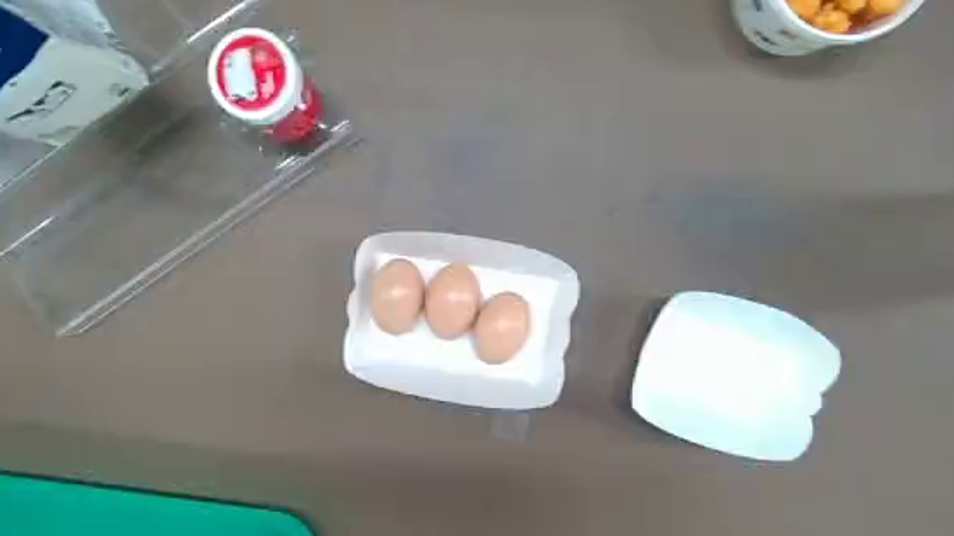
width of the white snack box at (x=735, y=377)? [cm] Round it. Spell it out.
fifteen centimetres
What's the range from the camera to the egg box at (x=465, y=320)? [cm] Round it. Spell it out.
fifty-two centimetres
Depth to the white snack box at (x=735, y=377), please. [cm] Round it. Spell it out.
fifty-three centimetres
